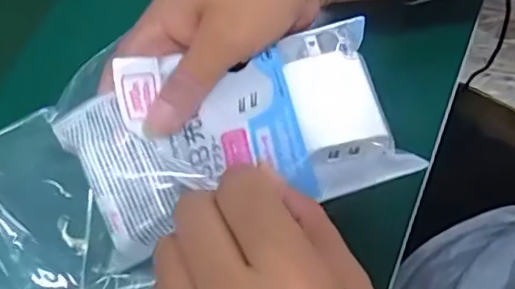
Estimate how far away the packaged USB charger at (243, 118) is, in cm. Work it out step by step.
Edges: (54, 132), (364, 34)
Physical size ≈ 15.9 cm
Size in the image = √((364 - 54)² + (132 - 34)²) = 325 px
Focal length ≈ 520 px
Distance = focal length · physical size / size in the image = 520 · 15.9 / 325 = 25.4 cm
